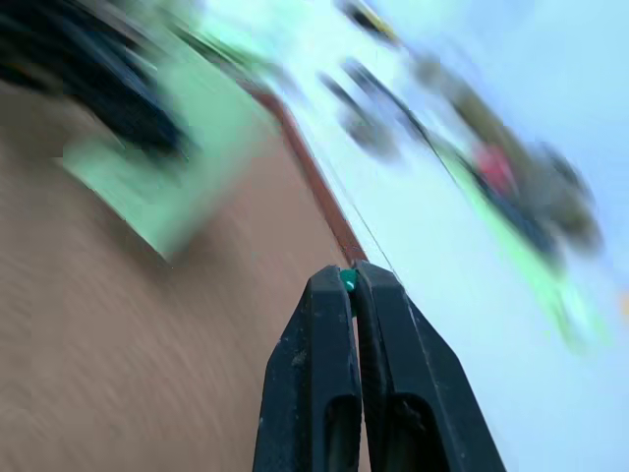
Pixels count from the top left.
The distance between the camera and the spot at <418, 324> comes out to 72 millimetres.
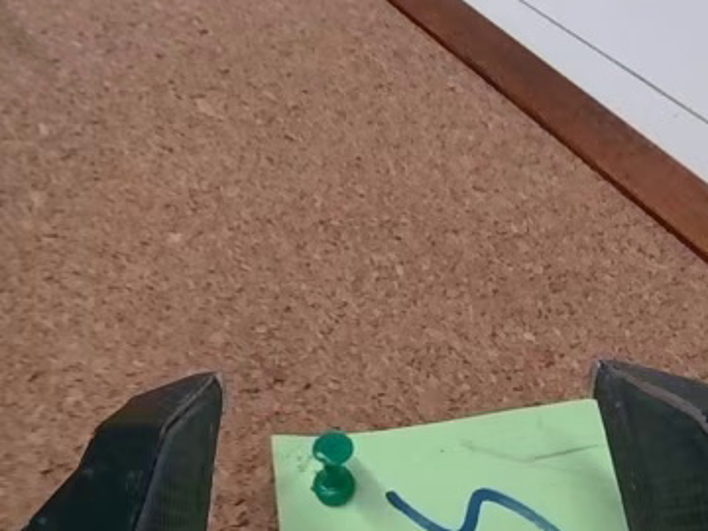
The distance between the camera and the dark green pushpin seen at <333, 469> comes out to 133 millimetres.
